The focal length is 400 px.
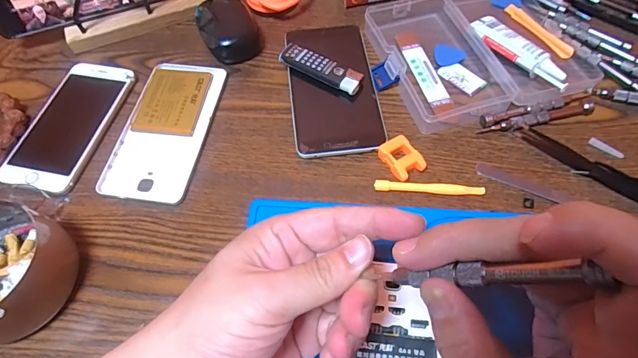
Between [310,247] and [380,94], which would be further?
[380,94]

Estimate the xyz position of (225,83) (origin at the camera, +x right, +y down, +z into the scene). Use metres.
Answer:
(-0.088, -0.090, 0.381)

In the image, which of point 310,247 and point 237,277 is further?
point 310,247

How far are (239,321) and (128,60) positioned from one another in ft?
1.069

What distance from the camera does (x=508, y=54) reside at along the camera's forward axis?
0.374 m

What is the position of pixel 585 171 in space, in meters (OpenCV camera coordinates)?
(0.212, -0.006, 0.321)

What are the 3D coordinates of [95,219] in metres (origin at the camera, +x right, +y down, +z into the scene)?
(-0.175, 0.032, 0.315)

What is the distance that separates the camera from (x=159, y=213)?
1.037 ft

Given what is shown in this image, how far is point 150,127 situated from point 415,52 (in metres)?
0.257

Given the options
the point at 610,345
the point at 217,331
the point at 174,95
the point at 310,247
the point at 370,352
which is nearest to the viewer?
the point at 610,345

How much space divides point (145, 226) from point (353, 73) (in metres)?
0.215

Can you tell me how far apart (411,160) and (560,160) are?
0.126m

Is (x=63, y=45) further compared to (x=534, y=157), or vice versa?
(x=63, y=45)

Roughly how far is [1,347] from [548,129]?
0.444m

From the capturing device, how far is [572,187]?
0.320 meters

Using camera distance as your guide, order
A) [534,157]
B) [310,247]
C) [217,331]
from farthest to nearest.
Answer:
[534,157], [310,247], [217,331]

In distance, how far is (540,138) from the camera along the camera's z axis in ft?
1.124

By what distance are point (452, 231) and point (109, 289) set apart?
0.247 metres

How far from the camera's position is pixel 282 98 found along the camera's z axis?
1.223 feet

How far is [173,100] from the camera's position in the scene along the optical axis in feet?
1.203

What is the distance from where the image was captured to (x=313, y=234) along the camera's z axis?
0.703ft

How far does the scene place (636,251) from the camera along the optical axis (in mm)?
110

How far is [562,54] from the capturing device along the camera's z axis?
1.270 ft
